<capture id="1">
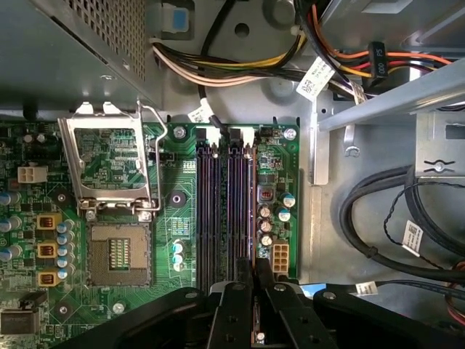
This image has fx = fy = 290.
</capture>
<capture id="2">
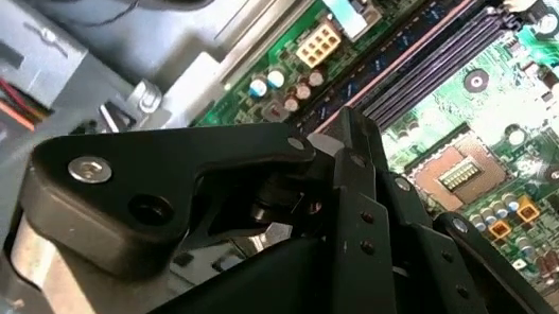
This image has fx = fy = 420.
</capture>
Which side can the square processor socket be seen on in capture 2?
right
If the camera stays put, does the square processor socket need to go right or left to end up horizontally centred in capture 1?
right
